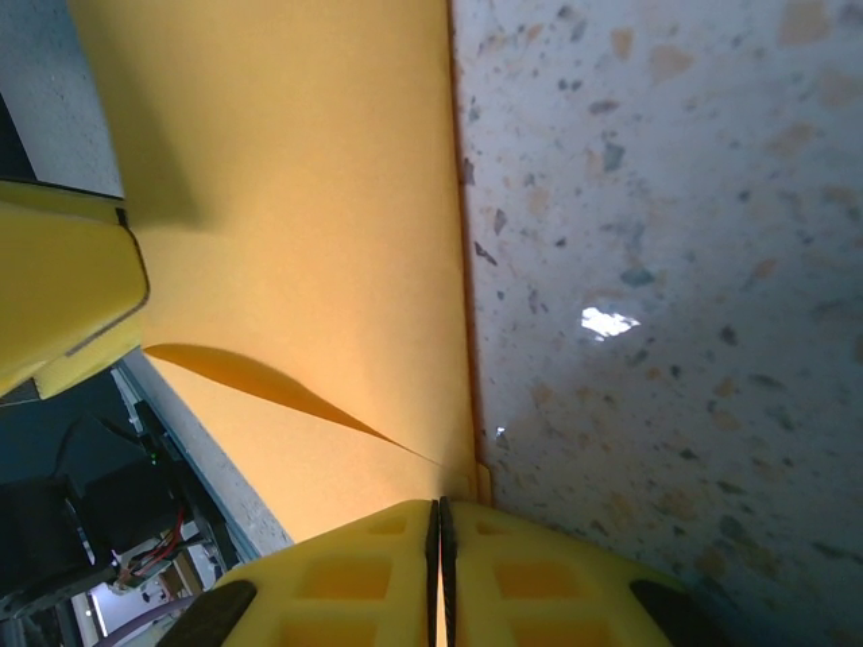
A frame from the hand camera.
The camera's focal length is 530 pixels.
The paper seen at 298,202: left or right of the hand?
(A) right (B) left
(B) left
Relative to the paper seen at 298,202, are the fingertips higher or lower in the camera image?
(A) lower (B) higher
(A) lower
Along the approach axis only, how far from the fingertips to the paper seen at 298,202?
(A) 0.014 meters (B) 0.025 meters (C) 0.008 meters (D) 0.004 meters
(B) 0.025 meters
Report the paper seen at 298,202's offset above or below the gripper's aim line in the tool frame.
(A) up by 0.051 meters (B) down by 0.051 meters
(A) up by 0.051 meters
